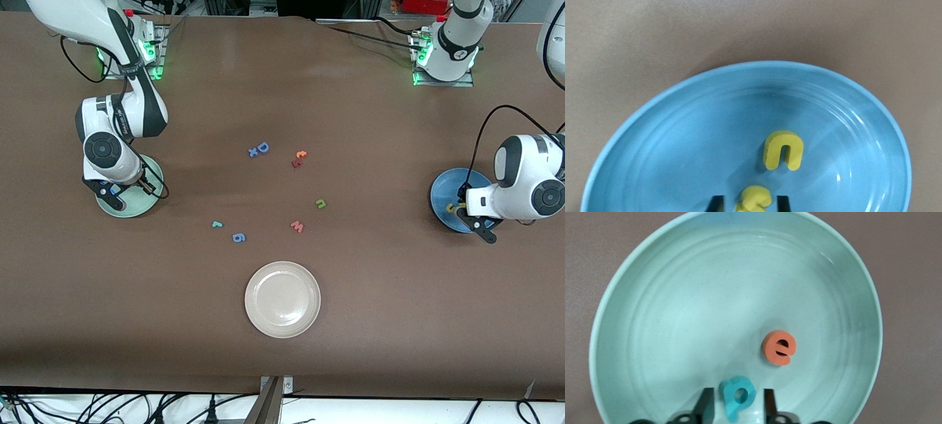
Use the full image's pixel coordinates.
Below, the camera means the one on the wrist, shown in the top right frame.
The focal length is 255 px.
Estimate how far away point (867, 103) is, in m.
0.15
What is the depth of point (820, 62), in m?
0.16
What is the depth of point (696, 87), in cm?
13.2
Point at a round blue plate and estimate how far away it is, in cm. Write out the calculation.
Position in the image: (672, 144)
Endpoints: (594, 164), (911, 164)
Span in the image = 911 − 594 = 317 px
Actual span ≈ 18.0 cm
Distance from the camera = focal length × actual span ÷ span in the image = 255 × 18.0 ÷ 317 = 14.5 cm
